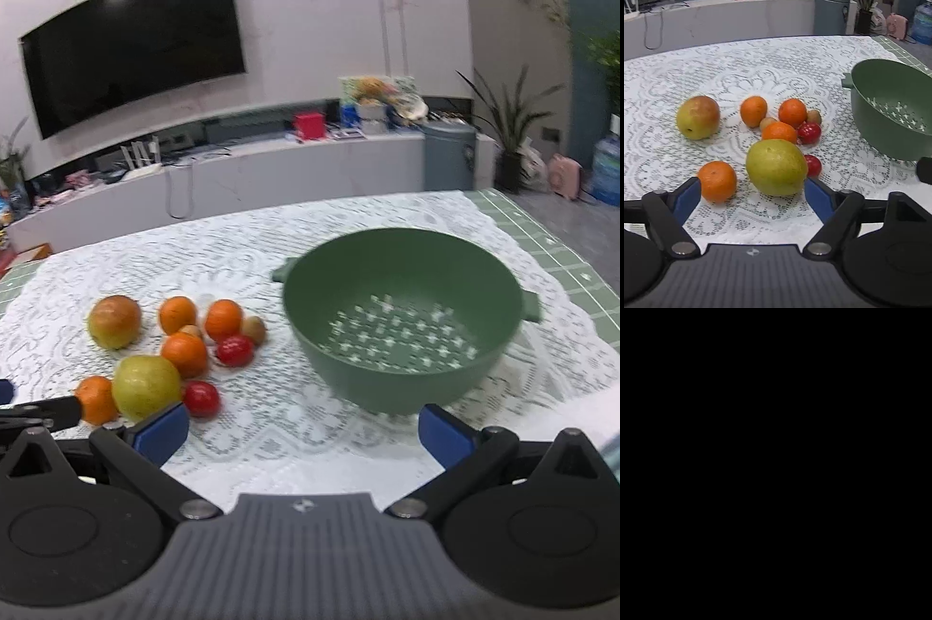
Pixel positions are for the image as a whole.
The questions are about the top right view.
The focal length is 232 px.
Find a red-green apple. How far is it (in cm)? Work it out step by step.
Location: (698, 121)
Opposite edges: (675, 118), (720, 116)
Size in pixels = sqrt((720 - 675)^2 + (118 - 116)^2) = 45 px
True size ≈ 6.3 cm
Depth = focal length * true size / size in pixels = 232 * 6.3 / 45 = 32.5 cm
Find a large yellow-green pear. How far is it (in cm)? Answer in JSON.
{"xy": [776, 167], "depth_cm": 23.3}
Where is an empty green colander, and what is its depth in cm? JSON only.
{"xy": [902, 113], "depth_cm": 36.8}
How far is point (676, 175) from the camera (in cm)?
29.1
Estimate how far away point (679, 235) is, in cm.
6.6
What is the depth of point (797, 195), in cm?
26.5
